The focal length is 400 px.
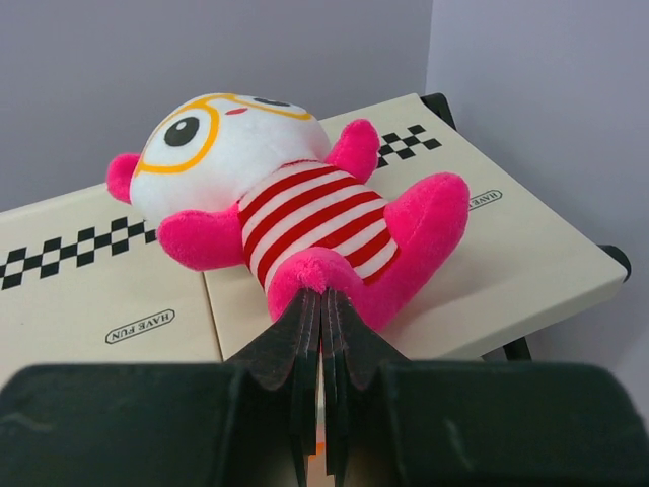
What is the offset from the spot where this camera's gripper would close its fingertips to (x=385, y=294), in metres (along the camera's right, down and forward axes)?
(0.029, 0.003, 0.017)

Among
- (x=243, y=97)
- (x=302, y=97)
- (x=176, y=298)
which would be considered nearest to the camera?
(x=243, y=97)

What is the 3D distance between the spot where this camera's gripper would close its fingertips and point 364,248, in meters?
0.033

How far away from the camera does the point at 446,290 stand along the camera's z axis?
0.229 m

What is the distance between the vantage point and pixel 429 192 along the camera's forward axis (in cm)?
17.1

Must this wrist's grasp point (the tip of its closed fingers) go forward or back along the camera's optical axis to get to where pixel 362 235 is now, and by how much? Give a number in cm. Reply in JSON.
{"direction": "forward", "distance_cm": 2.3}

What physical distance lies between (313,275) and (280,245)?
0.141ft

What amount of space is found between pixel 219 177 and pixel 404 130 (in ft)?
0.666

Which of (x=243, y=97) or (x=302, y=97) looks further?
(x=302, y=97)

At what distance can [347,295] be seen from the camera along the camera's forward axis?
14.1cm

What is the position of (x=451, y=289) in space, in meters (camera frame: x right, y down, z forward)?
(0.074, 0.027, 0.229)

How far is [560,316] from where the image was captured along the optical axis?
0.221 meters

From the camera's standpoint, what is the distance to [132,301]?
248 mm

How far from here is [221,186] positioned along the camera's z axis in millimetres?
194

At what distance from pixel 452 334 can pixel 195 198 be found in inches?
5.88

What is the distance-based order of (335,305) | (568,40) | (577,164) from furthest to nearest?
1. (577,164)
2. (568,40)
3. (335,305)

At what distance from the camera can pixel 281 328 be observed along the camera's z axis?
101 millimetres

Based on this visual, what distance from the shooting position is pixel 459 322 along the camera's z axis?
0.704 feet

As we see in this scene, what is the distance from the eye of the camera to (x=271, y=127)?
0.204m

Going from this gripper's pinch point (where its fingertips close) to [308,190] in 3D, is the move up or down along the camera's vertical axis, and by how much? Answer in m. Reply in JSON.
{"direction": "up", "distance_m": 0.043}

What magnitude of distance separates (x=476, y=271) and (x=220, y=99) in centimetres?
17.6

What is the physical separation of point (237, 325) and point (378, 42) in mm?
336

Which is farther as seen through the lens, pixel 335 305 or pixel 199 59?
pixel 199 59

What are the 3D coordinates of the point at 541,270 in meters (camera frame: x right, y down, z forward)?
(0.127, 0.016, 0.230)

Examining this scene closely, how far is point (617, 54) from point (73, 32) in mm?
404

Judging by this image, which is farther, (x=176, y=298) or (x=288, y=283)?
(x=176, y=298)

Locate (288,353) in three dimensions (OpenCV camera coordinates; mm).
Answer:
(-7, 23, 84)
